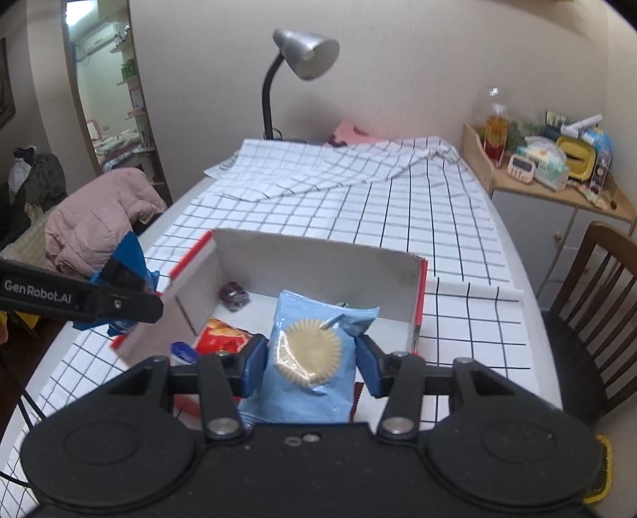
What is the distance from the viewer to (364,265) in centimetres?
33.9

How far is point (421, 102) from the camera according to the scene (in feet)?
2.665

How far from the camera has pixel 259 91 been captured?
2.965 ft

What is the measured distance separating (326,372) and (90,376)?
0.407 m

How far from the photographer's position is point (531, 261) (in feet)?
2.334

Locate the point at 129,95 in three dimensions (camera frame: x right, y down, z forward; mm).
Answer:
(-2082, -1990, 2445)

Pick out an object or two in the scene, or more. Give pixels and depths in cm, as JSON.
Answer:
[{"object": "pink jacket", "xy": [95, 219], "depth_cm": 84.6}, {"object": "light blue biscuit packet", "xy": [314, 358], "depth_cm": 12.7}, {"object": "red-orange packet", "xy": [221, 338], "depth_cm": 29.8}, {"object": "desk lamp", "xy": [298, 67], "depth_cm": 59.7}, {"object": "cluttered shelf", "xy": [549, 167], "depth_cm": 57.4}]

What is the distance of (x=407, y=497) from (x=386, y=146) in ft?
2.889

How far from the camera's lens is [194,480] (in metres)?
0.040

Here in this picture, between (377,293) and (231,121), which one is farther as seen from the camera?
(231,121)

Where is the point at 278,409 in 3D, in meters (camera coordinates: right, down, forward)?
(-0.015, 0.059, 0.117)

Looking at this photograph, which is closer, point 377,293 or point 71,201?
point 377,293

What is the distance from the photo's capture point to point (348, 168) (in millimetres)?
747

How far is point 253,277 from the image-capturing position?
41.3 centimetres

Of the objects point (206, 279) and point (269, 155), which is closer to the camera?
point (206, 279)

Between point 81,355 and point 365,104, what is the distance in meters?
1.020

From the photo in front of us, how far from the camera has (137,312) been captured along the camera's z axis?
142 millimetres

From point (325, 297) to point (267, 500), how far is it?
0.354m
